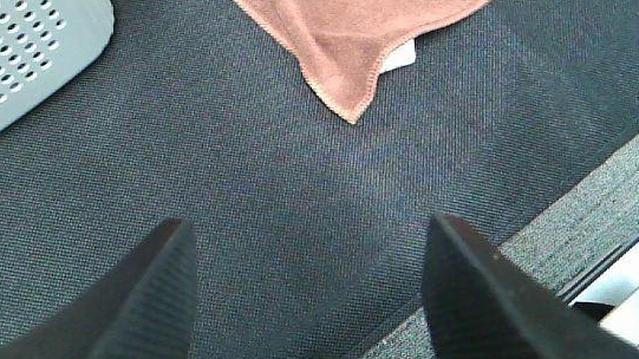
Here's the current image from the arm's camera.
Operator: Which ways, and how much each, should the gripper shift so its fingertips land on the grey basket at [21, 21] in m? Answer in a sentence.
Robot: To land the fingertips on the grey basket, translate the gripper 0.147 m left, 0.004 m up and 0.205 m forward.
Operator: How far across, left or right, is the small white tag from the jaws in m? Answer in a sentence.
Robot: The lateral shift required before the jaws line up with the small white tag is 0.065 m right.
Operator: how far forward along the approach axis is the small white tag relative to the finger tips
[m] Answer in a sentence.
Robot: Moving straight along its axis, the tool tip reaches the level of the small white tag after 0.259 m.
